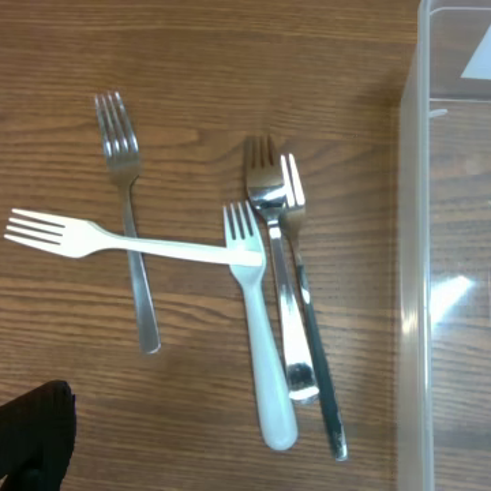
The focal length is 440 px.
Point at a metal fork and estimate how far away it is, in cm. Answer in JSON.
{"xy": [266, 186], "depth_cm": 30.8}
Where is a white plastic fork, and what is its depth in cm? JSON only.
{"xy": [71, 237], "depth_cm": 30.5}
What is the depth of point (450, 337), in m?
0.29
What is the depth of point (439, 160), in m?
0.32
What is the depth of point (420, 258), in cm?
21.0
